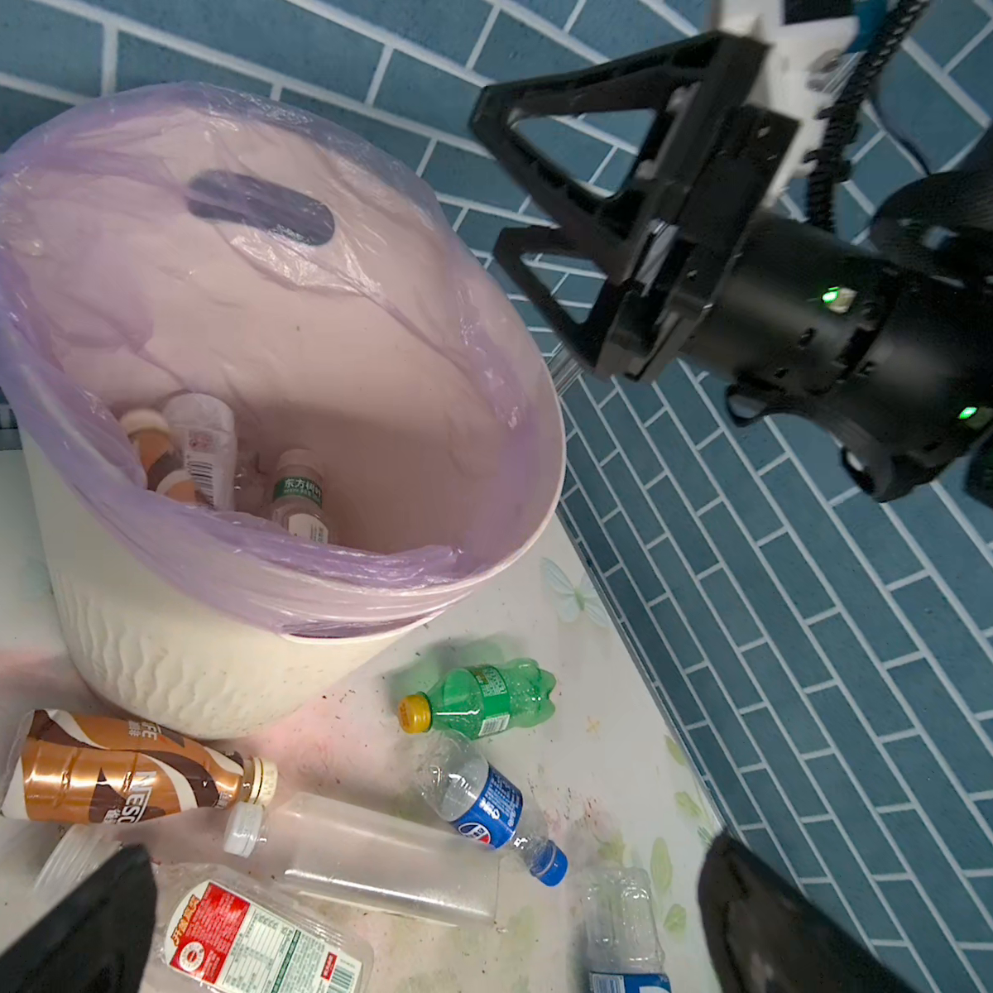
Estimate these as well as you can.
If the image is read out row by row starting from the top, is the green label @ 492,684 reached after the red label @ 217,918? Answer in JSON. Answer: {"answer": "no"}
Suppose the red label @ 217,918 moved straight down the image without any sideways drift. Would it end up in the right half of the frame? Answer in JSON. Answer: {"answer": "no"}
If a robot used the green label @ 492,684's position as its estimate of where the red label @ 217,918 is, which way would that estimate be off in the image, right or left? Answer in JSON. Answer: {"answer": "right"}
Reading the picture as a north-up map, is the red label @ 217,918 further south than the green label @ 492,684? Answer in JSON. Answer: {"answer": "yes"}
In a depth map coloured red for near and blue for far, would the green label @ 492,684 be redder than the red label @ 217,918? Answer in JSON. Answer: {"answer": "no"}
